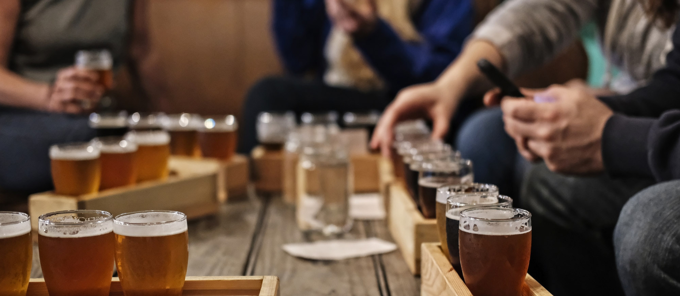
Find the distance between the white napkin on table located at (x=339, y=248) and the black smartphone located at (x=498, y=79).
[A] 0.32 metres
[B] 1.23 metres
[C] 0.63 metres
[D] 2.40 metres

[A]

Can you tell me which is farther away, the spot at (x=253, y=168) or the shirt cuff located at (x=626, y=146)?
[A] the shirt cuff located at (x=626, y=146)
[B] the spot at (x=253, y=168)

[B]

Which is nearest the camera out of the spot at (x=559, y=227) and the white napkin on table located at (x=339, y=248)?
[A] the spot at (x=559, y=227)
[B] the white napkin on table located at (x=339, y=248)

[B]

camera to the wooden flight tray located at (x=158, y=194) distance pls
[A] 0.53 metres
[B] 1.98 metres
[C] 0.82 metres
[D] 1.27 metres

[D]

